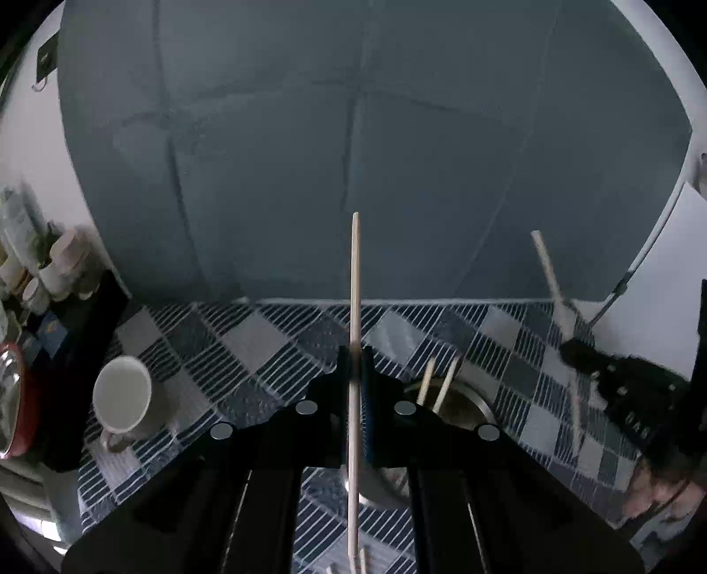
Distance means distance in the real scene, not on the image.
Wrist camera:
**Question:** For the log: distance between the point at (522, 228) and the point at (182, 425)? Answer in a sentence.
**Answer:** distance from the point at (522, 228) to the point at (182, 425) is roughly 0.554 meters

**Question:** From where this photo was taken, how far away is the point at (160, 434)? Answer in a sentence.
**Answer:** In this image, the depth of the point at (160, 434) is roughly 0.250 meters.

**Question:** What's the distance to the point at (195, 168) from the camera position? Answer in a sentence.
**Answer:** The distance between the lens and the point at (195, 168) is 0.245 meters.

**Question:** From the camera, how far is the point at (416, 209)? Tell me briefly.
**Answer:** The camera depth at the point at (416, 209) is 0.317 meters.

